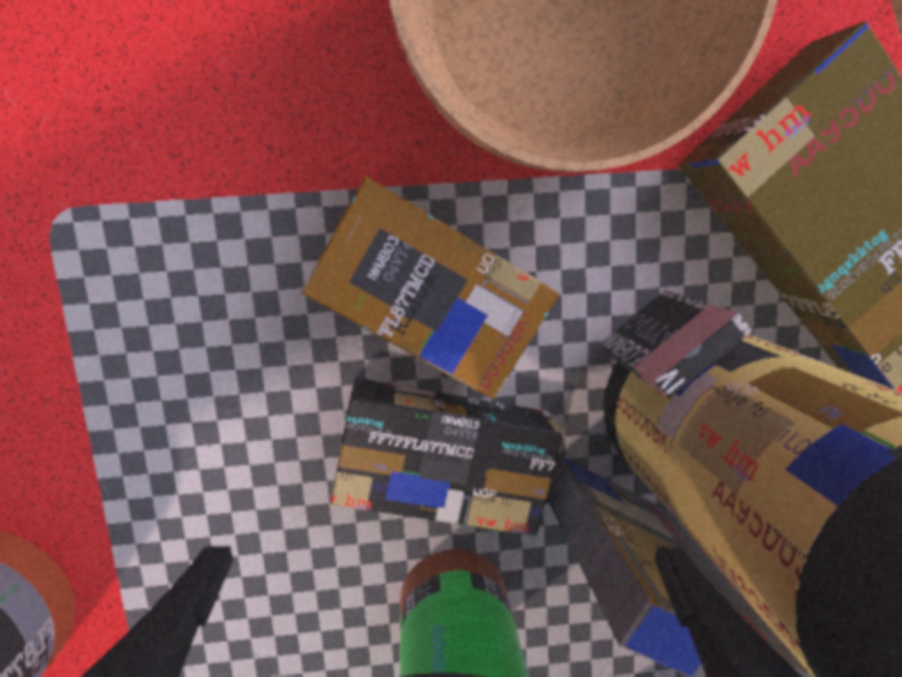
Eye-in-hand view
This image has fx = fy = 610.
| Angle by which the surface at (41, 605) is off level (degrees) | 89 |
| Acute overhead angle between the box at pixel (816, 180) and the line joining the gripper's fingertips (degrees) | 47 |
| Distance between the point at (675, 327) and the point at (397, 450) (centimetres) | 10 |
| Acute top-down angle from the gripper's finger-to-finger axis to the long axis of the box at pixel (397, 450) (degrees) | 11 |
